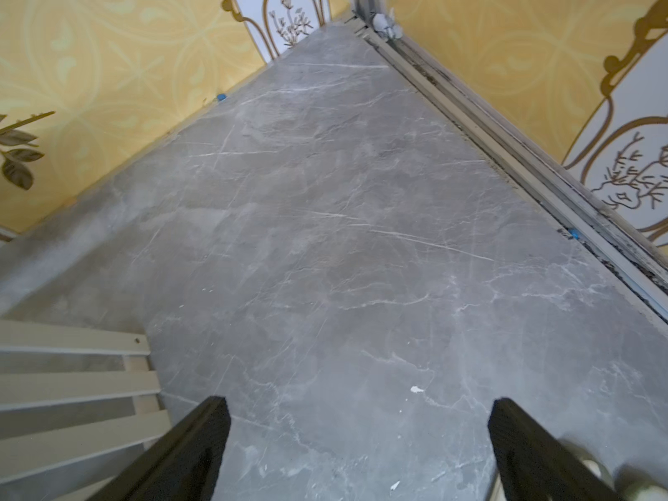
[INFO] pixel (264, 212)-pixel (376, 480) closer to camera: Pixel (376, 480).
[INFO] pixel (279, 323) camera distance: 0.29 m.
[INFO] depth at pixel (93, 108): 0.39 m.
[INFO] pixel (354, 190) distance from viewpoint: 0.32 m.
